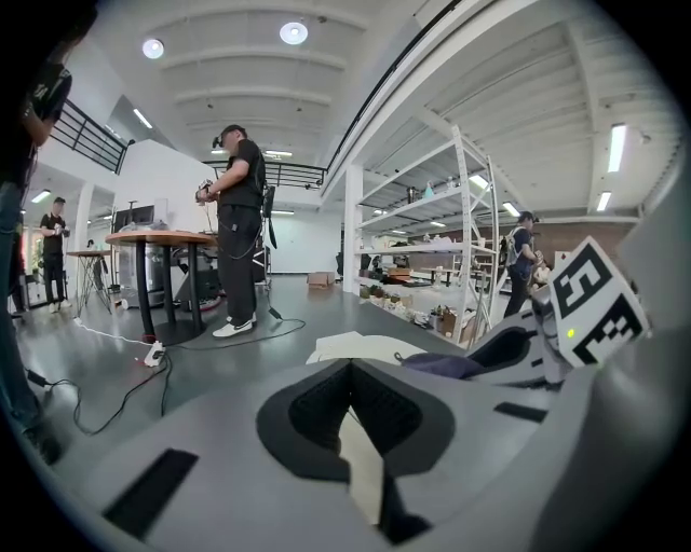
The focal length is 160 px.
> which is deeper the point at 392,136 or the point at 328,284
The point at 328,284.
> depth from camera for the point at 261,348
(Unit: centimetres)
95cm.
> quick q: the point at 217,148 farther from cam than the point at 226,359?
Yes.
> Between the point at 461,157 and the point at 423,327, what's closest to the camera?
The point at 461,157.
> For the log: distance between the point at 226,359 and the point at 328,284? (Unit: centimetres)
257cm.
